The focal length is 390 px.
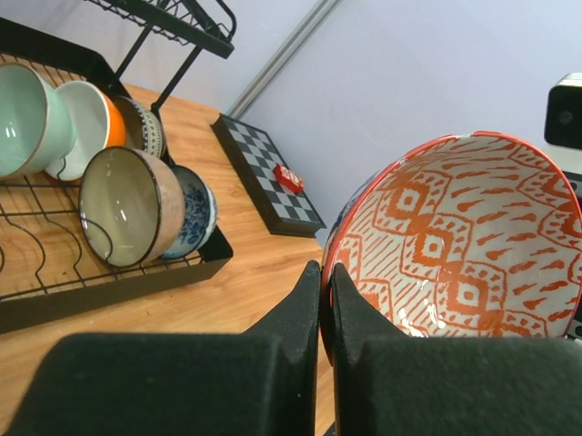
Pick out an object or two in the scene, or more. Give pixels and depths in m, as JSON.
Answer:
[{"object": "bowl", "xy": [472, 236], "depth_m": 0.169}]

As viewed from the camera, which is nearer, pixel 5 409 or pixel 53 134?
pixel 5 409

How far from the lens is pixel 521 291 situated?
166 mm

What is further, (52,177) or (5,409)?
(52,177)

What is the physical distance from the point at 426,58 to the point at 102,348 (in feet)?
2.920

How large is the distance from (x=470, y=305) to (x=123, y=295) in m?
0.358

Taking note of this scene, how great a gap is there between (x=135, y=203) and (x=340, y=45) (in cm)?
65.3

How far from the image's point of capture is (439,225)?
0.561 ft

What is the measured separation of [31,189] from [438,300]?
0.459 metres

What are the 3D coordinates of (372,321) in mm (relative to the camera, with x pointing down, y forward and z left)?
(24, 89, -19)

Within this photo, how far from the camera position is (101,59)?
25.21 inches

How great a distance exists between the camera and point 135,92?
0.788m

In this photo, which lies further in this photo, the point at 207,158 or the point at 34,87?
the point at 207,158

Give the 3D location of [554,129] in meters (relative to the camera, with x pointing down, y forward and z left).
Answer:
(-0.056, 0.230, -0.165)

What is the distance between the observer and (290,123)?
0.978 meters

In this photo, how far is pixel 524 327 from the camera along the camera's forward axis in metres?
0.163

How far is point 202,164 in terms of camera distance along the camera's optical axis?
0.775 m

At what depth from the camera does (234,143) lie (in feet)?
2.819
